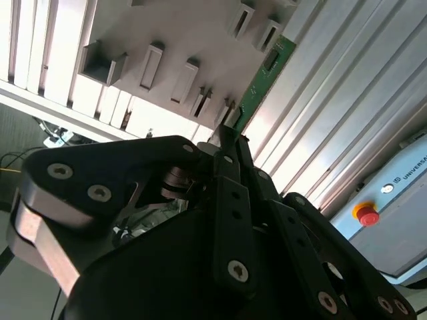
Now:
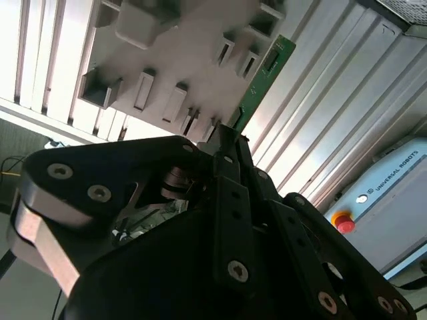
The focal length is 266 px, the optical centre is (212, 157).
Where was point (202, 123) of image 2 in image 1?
[214, 104]
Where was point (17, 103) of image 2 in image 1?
[12, 82]
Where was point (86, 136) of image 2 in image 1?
[87, 120]
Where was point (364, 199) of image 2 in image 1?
[390, 188]
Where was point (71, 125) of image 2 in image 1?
[70, 107]
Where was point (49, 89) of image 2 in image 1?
[46, 67]
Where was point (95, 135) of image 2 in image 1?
[97, 118]
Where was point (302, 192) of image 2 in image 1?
[320, 182]
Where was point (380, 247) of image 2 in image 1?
[403, 242]
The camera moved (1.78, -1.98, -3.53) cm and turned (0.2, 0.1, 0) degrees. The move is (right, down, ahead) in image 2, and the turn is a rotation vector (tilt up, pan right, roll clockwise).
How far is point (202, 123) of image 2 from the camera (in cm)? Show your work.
Same point in image 1: (214, 104)
Lens distortion: small
Corrected for the turn = (214, 104) rotated by (-0.2, -0.1, 0) degrees = (214, 105)
Shift in y = 105 - 123 = -18 px
Pixels from centre = 105 - 157 = -52 px
Depth = (focal length * move down - pixels from centre * move ahead) / shift = (266 * (-1.98) - (-52) * (-3.53)) / (-18) = (-526.68 - 183.56) / (-18) = -710.24 / (-18) = 39.5 cm
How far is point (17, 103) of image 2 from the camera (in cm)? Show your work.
Same point in image 1: (12, 82)
Lens distortion: small
Corrected for the turn = (12, 82) rotated by (-0.2, -0.1, 0) degrees = (11, 83)
Shift in y = 83 - 103 = -20 px
Pixels from centre = 83 - 157 = -74 px
Depth = (focal length * move down - pixels from centre * move ahead) / shift = (266 * (-1.98) - (-74) * (-3.53)) / (-20) = (-526.68 - 261.22) / (-20) = -787.9 / (-20) = 39.4 cm
